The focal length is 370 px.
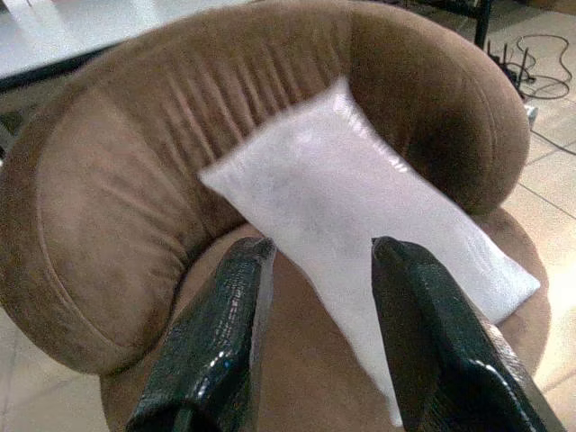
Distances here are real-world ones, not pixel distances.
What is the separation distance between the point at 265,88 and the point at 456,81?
326 millimetres

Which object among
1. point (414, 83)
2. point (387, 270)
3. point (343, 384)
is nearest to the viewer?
point (387, 270)

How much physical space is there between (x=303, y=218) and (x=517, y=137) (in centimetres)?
37.7

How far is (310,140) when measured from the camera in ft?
1.85

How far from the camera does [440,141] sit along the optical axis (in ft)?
2.08

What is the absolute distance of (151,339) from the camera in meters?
0.57

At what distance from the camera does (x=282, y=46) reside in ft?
2.16

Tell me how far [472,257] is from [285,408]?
1.063 ft

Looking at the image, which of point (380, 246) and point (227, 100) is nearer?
point (380, 246)

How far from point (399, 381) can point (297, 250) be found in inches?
17.39

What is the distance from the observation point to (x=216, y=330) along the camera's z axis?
61mm

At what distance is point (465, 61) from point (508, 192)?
0.24 meters

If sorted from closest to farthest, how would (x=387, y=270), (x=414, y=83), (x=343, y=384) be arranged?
(x=387, y=270) < (x=343, y=384) < (x=414, y=83)

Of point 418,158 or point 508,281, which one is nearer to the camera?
point 508,281

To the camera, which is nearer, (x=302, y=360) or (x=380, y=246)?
(x=380, y=246)

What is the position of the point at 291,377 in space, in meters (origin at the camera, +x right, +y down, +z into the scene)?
(-0.002, 0.219, 0.496)

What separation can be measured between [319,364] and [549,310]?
360 millimetres

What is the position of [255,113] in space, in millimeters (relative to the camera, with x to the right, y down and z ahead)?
(-68, -189, 671)

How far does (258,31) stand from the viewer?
0.65m

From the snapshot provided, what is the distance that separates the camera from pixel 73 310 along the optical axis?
467mm

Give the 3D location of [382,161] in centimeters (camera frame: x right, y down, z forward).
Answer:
(13.7, -8.4, 55.8)

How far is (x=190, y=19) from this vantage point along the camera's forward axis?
64.7 cm

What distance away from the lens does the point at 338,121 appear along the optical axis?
1.895 ft
